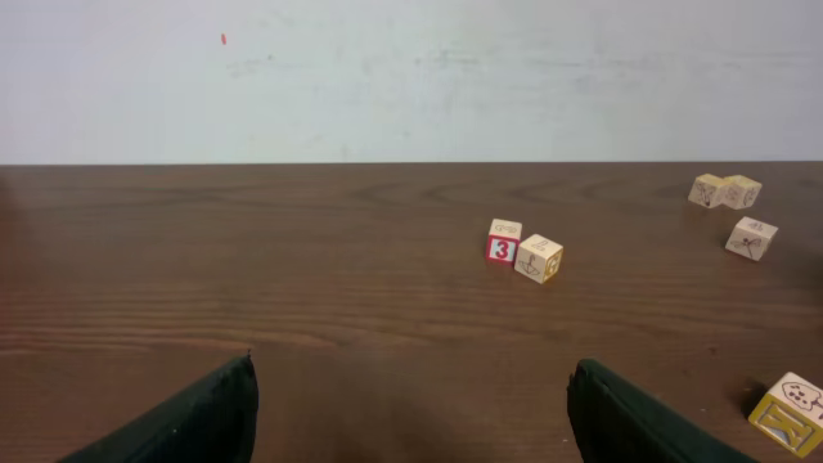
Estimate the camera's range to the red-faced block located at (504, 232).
15.7 in
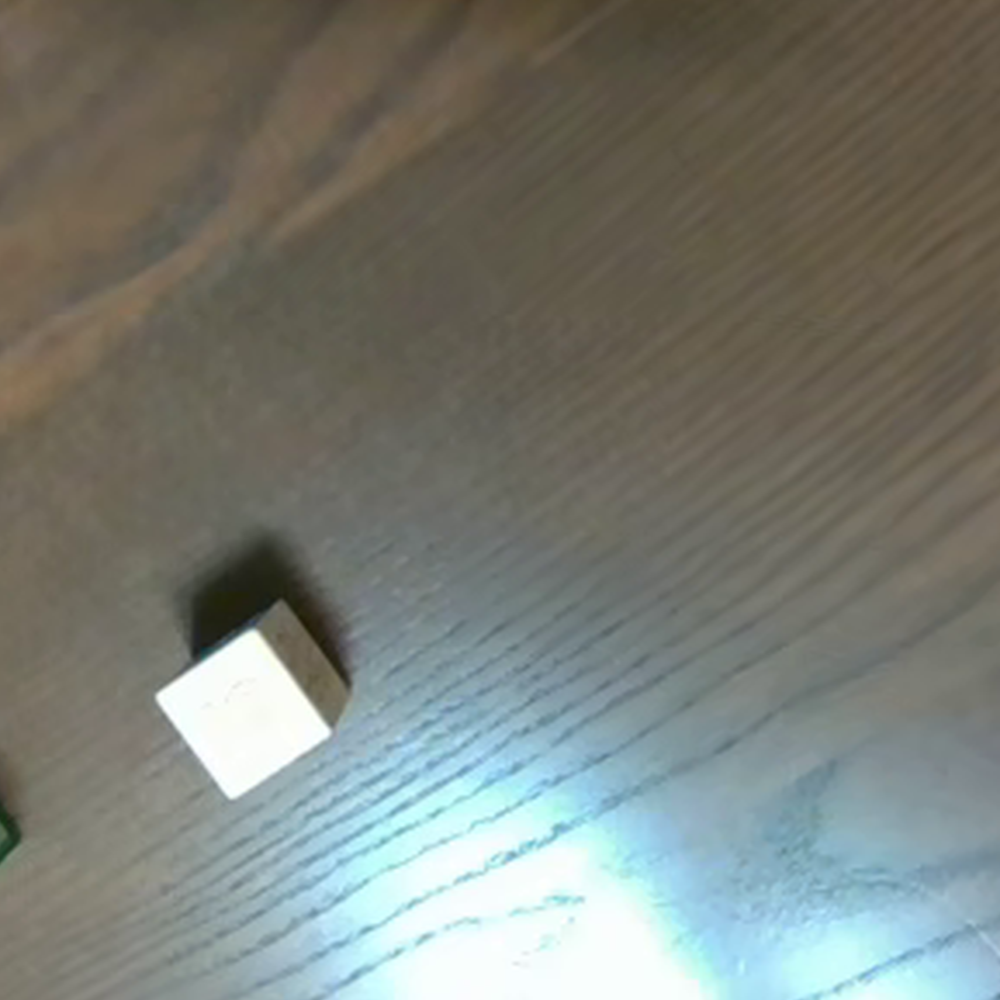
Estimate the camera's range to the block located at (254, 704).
10.0 in
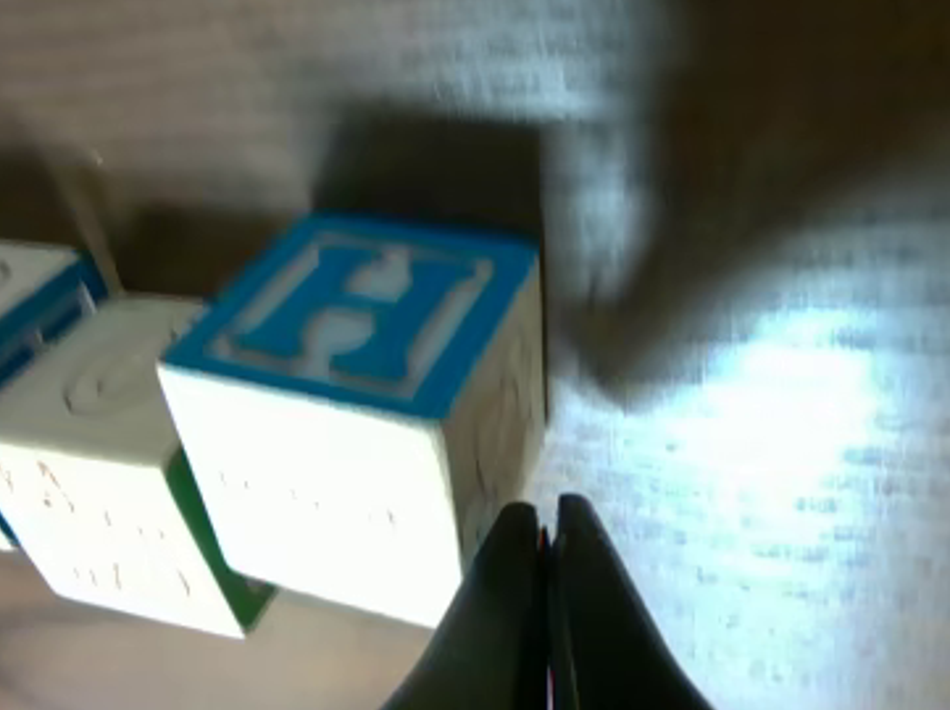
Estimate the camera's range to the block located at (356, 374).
3.1 in
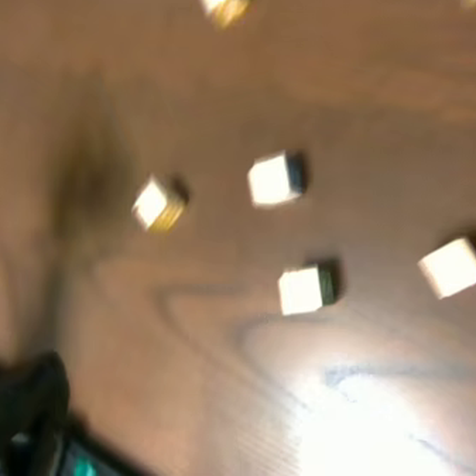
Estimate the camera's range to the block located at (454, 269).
12.1 in
